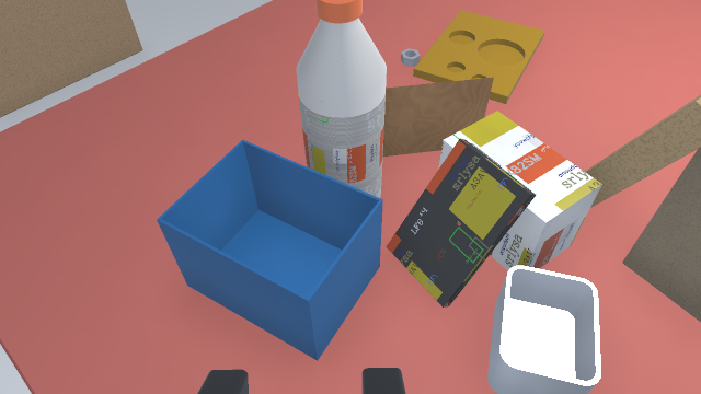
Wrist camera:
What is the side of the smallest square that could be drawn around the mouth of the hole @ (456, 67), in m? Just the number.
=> 0.02
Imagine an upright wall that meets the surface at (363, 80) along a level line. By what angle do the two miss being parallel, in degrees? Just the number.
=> 28
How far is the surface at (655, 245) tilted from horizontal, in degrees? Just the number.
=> 90
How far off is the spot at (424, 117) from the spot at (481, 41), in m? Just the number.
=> 0.20
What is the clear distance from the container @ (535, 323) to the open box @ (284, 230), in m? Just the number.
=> 0.09
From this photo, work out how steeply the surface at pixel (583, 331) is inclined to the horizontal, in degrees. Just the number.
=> 90
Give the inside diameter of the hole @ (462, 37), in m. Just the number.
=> 0.03
